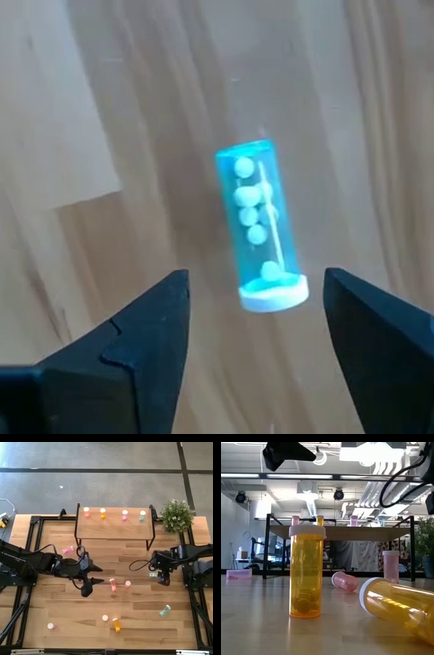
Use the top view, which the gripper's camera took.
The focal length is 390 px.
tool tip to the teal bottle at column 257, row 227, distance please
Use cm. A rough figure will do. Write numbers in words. six centimetres
